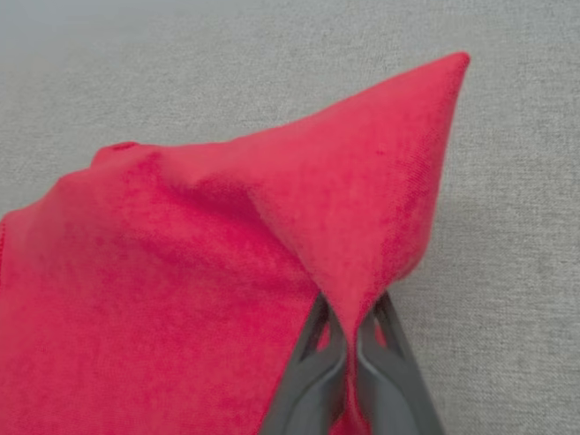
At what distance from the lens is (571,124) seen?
0.577 ft

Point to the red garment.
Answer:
[177,273]

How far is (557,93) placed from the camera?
0.621 feet

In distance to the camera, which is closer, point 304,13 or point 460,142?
point 460,142

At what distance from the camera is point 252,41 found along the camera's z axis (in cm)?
30.9

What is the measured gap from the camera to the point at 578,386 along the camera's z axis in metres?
0.120

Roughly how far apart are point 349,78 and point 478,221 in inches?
4.67

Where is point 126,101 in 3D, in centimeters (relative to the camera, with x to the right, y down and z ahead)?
(-10.6, -7.6, 30.8)

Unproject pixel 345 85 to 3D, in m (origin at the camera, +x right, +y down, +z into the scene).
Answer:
(0.031, -0.072, 0.241)

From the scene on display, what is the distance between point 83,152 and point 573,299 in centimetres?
27.4

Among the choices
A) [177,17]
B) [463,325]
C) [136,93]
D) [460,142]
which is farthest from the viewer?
[177,17]

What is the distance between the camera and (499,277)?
5.79 inches

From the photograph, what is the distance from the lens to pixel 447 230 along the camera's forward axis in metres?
0.164

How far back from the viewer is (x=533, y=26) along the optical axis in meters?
0.227

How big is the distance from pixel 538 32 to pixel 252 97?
0.160m

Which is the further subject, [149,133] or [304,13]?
[304,13]

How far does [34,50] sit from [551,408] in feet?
1.641

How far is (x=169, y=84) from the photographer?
0.305 meters
